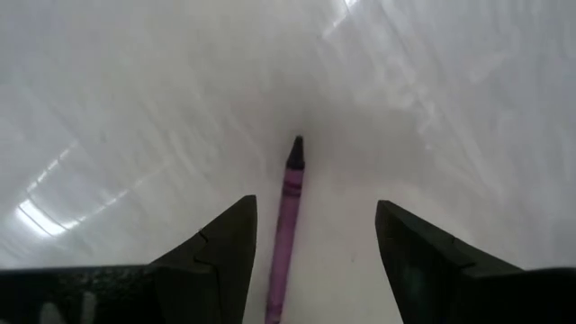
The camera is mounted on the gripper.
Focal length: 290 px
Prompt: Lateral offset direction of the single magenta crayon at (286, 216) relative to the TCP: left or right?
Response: Should be left.

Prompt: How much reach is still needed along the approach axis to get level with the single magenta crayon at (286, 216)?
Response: About 0.015 m.

